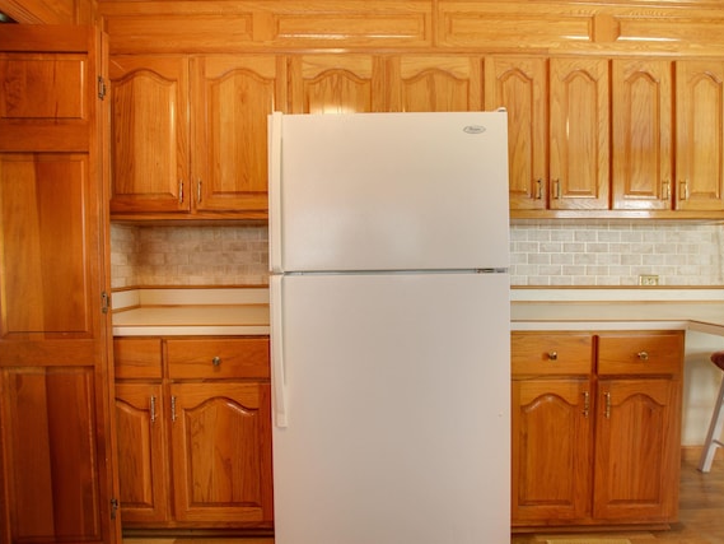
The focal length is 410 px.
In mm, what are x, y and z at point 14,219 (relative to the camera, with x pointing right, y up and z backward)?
(-1227, 184, -1491)

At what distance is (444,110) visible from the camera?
184 centimetres

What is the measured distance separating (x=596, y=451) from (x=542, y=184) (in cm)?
114

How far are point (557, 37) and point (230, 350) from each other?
1.97 m

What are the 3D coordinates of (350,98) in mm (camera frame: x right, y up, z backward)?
(-50, 780, -1849)

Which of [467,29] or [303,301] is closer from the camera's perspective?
[303,301]

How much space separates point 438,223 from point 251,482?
1.23 metres

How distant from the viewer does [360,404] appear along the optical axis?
134 cm

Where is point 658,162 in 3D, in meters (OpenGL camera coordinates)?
(1.37, 0.51, -1.85)

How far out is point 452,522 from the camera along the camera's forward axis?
135 centimetres

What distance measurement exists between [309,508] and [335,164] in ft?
3.71

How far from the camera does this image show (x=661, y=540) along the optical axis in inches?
63.0

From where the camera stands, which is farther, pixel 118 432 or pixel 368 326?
pixel 118 432

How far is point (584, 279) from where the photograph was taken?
7.13ft

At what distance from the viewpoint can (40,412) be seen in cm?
153

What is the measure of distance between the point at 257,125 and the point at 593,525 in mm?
2216

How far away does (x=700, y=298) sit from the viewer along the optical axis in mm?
2137

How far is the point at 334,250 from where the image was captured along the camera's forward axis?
1314 mm

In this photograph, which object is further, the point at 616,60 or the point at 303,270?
the point at 616,60

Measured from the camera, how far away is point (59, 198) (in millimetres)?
1493

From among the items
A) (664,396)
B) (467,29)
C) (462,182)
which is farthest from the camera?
(467,29)

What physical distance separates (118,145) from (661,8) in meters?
2.53

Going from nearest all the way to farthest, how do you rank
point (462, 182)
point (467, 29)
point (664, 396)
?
point (462, 182)
point (664, 396)
point (467, 29)
